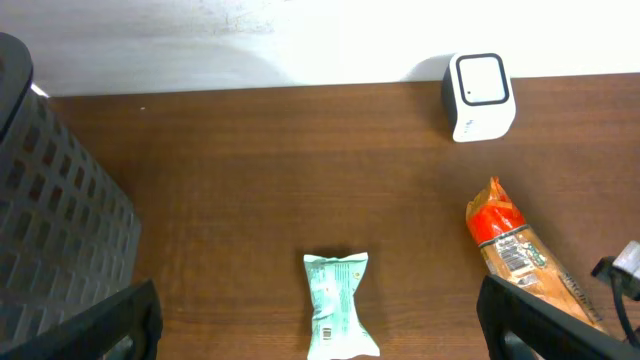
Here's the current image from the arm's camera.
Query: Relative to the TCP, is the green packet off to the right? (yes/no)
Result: yes
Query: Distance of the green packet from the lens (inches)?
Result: ~15.1 in
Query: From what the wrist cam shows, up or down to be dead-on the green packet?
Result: down
